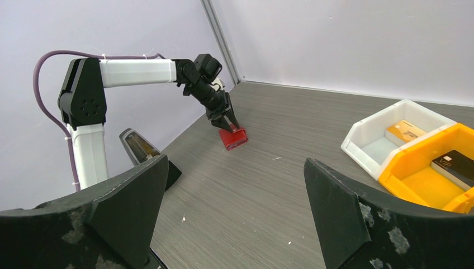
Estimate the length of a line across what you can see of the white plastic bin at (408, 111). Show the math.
True size ~ 18.9 cm
Edges: (354, 160), (426, 108)
Apparent size = sqrt((426 - 354)**2 + (160 - 108)**2) = 89 px
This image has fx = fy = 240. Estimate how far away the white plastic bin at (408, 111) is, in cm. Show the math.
Depth = focal length * true size / apparent size = 240 * 18.9 / 89 = 51.0 cm
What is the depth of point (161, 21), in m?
0.849
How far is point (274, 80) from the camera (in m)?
0.993
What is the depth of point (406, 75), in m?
0.647
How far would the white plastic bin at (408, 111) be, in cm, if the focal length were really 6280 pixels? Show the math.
Depth = focal length * true size / apparent size = 6280 * 18.9 / 89 = 1333.6 cm
